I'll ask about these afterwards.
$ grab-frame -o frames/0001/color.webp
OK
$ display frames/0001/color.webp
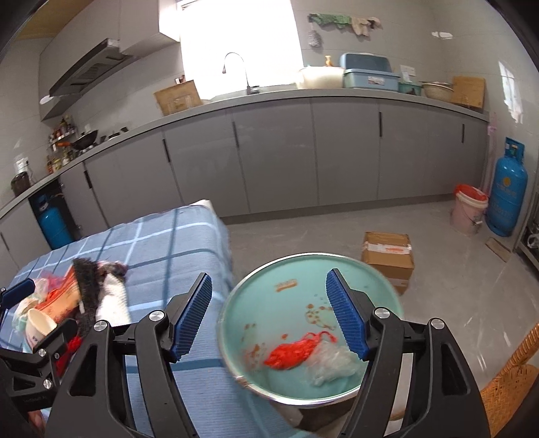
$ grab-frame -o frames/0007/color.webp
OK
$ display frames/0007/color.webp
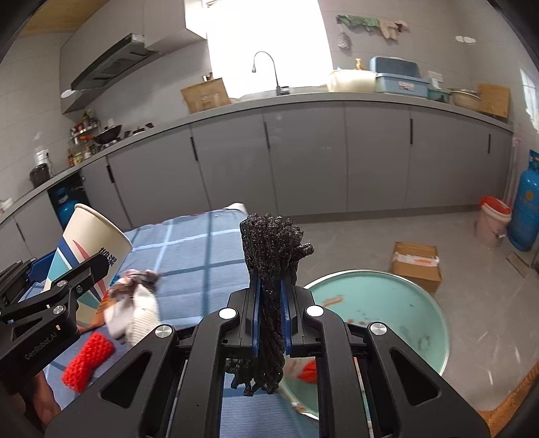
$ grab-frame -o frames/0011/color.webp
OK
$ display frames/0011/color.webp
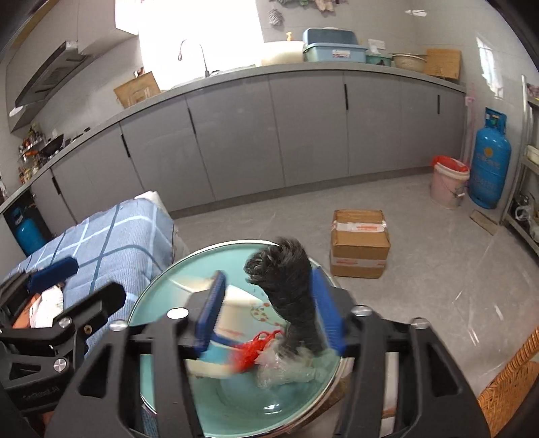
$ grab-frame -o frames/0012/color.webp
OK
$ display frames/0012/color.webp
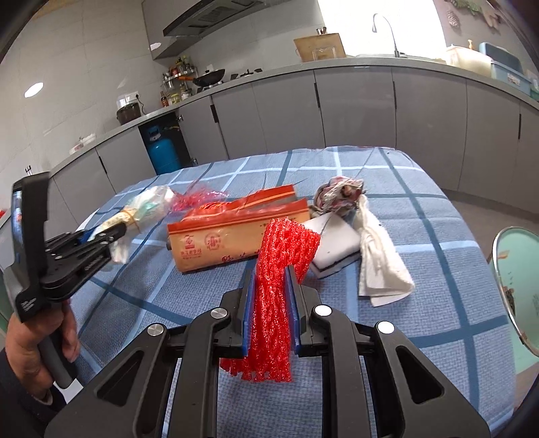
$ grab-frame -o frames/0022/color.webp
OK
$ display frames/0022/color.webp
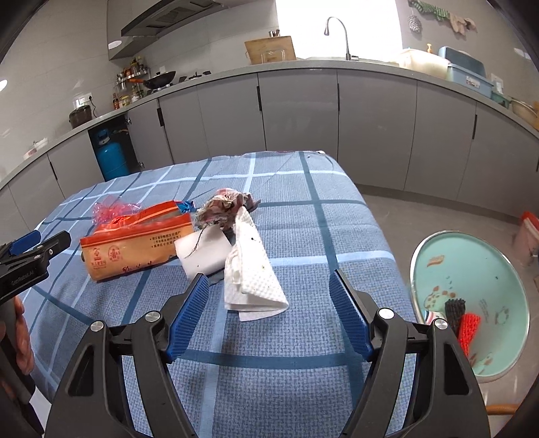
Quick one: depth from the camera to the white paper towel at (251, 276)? The distance between the lens and the white paper towel at (251, 276) is 15.5 centimetres.
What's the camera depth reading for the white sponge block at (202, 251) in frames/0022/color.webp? The white sponge block at (202, 251) in frames/0022/color.webp has a depth from the camera of 19.4 centimetres.
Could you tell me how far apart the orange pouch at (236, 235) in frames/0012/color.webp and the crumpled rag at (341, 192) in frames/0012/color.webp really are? The straight-line distance between the orange pouch at (236, 235) in frames/0012/color.webp and the crumpled rag at (341, 192) in frames/0012/color.webp is 11.6 centimetres.
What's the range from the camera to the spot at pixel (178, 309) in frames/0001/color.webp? From where the picture was taken, the spot at pixel (178, 309) in frames/0001/color.webp is about 7.6 centimetres away.
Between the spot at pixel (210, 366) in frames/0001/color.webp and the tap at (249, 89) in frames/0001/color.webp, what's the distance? From the spot at pixel (210, 366) in frames/0001/color.webp to the tap at (249, 89) in frames/0001/color.webp it is 155.0 centimetres.
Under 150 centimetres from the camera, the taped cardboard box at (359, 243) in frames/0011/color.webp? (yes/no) Yes.
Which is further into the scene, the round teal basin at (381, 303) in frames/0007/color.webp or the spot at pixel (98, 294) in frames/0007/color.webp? Of the pair the round teal basin at (381, 303) in frames/0007/color.webp and the spot at pixel (98, 294) in frames/0007/color.webp, the one farther out is the round teal basin at (381, 303) in frames/0007/color.webp.
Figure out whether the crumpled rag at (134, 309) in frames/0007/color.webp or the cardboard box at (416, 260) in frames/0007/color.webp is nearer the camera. The cardboard box at (416, 260) in frames/0007/color.webp and the crumpled rag at (134, 309) in frames/0007/color.webp differ in depth, and the closer of them is the crumpled rag.
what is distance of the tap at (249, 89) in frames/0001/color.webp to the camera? In camera coordinates, the tap at (249, 89) in frames/0001/color.webp has a depth of 127.0 centimetres.
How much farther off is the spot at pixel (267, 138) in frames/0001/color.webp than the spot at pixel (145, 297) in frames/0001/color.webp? Compared with the spot at pixel (145, 297) in frames/0001/color.webp, the spot at pixel (267, 138) in frames/0001/color.webp is farther from the lens by 79.4 centimetres.
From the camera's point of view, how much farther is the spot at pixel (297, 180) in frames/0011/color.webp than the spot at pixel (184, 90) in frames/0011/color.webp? The extra depth of the spot at pixel (297, 180) in frames/0011/color.webp over the spot at pixel (184, 90) in frames/0011/color.webp is 37.3 centimetres.
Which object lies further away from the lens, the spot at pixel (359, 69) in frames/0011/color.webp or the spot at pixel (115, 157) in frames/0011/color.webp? Measured from the camera, the farther of the spot at pixel (359, 69) in frames/0011/color.webp and the spot at pixel (115, 157) in frames/0011/color.webp is the spot at pixel (115, 157) in frames/0011/color.webp.
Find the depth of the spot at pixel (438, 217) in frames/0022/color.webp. The camera depth at the spot at pixel (438, 217) in frames/0022/color.webp is 92.0 centimetres.
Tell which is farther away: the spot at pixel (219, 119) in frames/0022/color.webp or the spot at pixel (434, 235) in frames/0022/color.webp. Between the spot at pixel (434, 235) in frames/0022/color.webp and the spot at pixel (219, 119) in frames/0022/color.webp, the one that lies farther from the camera is the spot at pixel (219, 119) in frames/0022/color.webp.
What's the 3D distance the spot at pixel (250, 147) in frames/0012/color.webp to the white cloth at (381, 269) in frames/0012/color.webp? The spot at pixel (250, 147) in frames/0012/color.webp and the white cloth at (381, 269) in frames/0012/color.webp are 144.3 centimetres apart.
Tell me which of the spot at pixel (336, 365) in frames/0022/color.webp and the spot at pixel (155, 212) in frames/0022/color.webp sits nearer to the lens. Of the spot at pixel (336, 365) in frames/0022/color.webp and the spot at pixel (155, 212) in frames/0022/color.webp, the camera is closer to the spot at pixel (336, 365) in frames/0022/color.webp.
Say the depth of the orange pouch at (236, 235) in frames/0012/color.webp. From where the picture was taken, the orange pouch at (236, 235) in frames/0012/color.webp is about 21.9 centimetres away.
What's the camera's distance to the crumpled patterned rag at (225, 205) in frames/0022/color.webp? The distance from the camera to the crumpled patterned rag at (225, 205) in frames/0022/color.webp is 20.5 centimetres.
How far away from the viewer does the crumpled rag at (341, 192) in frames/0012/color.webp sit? The z-distance from the camera to the crumpled rag at (341, 192) in frames/0012/color.webp is 19.3 centimetres.
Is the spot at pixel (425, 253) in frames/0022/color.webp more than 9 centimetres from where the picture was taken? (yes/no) Yes.
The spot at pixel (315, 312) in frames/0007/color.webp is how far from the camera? The spot at pixel (315, 312) in frames/0007/color.webp is at a depth of 7.4 centimetres.
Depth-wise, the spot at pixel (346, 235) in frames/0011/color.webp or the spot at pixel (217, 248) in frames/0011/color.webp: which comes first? Between the spot at pixel (217, 248) in frames/0011/color.webp and the spot at pixel (346, 235) in frames/0011/color.webp, the nearer to the camera turns out to be the spot at pixel (217, 248) in frames/0011/color.webp.
